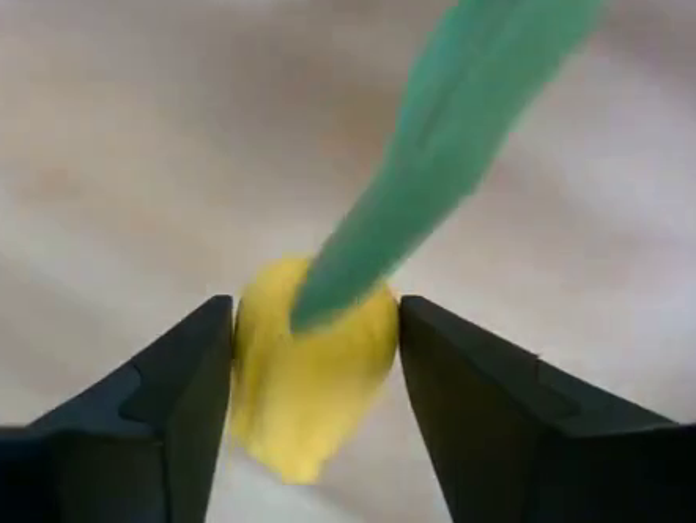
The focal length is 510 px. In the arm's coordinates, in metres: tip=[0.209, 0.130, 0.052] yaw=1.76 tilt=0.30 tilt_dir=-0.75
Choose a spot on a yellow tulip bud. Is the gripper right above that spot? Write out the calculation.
Yellow tulip bud: pixel (310, 369)
Spot straight below the gripper: (328, 321)
Gap right in the picture: about -0.001 m
Gap up in the picture: about -0.002 m
Picture right, in the arm's axes = (cos(yaw), sin(yaw)) = (cos(1.76), sin(1.76)) = (-0.188, 0.982)
Picture up, in the arm's axes = (-sin(yaw), cos(yaw)) = (-0.982, -0.188)
Move = gap right * picture right + gap up * picture up = -0.001 * (-0.188, 0.982) + (-0.002) * (-0.982, -0.188) = (0.002, -0.001) m
Target = tip + move = (0.209, 0.130) + (0.002, -0.001) = (0.211, 0.129) m
Distance to move = sqrt(0.002^2 + (-0.001)^2) = 0.002 m
Lined up (within 0.02 m)? 0.002 < 0.02, so yes
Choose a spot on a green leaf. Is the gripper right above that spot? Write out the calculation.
Green leaf: pixel (470, 98)
Spot straight below the gripper: (328, 321)
Gap right in the picture: about 0.027 m
Gap up in the picture: about 0.031 m
Picture right, in the arm's axes = (cos(yaw), sin(yaw)) = (cos(1.76), sin(1.76)) = (-0.188, 0.982)
Picture up, in the arm's axes = (-sin(yaw), cos(yaw)) = (-0.982, -0.188)
Move = gap right * picture right + gap up * picture up = 0.027 * (-0.188, 0.982) + 0.031 * (-0.982, -0.188) = (-0.036, 0.021) m
Target = tip + move = (0.209, 0.130) + (-0.036, 0.021) = (0.173, 0.151) m
Distance to move = sqrt((-0.036)^2 + 0.021^2) = 0.042 m
Lined up (within 0.02 m)? 0.042 >= 0.02, so no
